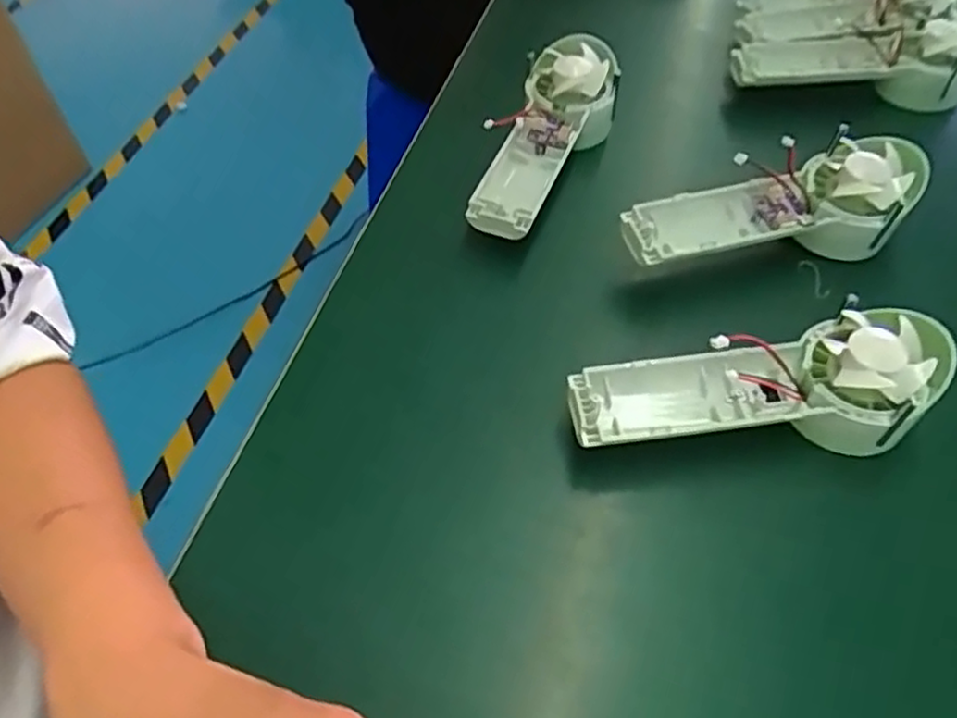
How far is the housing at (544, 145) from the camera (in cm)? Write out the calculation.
Endpoints: (604, 40), (479, 231)
Real size ≈ 15.2 cm
Size in the image = √((604 − 479)² + (231 − 40)²) = 228 px
Focal length ≈ 710 px
Depth = focal length × real size ÷ size in the image = 710 × 15.2 ÷ 228 = 47.3 cm
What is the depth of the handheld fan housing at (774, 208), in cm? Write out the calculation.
Endpoints: (621, 212), (913, 208)
Real size ≈ 17.2 cm
Size in the image = √((913 − 621)² + (212 − 208)²) = 292 px
Depth = focal length × real size ÷ size in the image = 710 × 17.2 ÷ 292 = 41.8 cm
